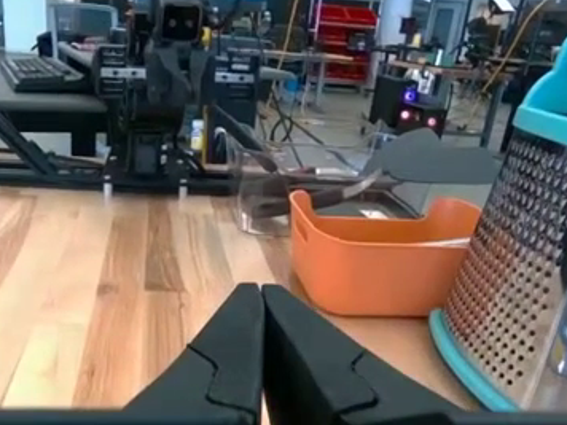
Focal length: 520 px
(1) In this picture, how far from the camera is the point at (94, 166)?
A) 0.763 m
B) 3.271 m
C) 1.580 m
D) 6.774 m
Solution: A
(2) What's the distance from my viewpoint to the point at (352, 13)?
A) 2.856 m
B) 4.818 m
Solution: B
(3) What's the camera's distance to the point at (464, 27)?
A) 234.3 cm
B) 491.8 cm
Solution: B
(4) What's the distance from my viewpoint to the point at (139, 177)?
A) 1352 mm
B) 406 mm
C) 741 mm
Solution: C
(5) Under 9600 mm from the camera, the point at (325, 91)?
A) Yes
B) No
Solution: A
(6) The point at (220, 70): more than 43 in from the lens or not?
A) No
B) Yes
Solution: A
